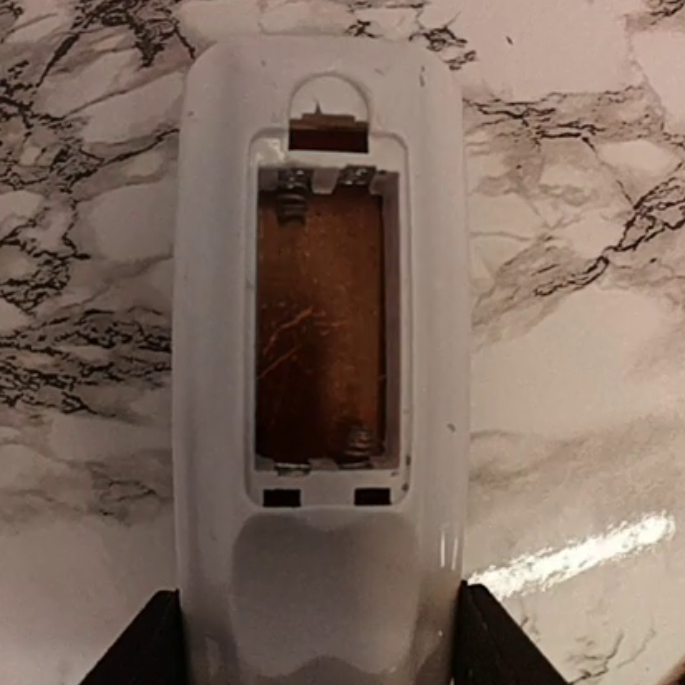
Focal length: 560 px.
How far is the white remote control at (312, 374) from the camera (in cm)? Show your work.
Real size ≈ 4.6 cm
Opposite edges: (174, 374), (468, 374)
Size in the image = 468 − 174 = 294 px
Depth = focal length × real size ÷ size in the image = 560 × 4.6 ÷ 294 = 8.8 cm
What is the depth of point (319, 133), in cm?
8.6
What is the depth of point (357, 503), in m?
0.081
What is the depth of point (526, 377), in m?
0.116
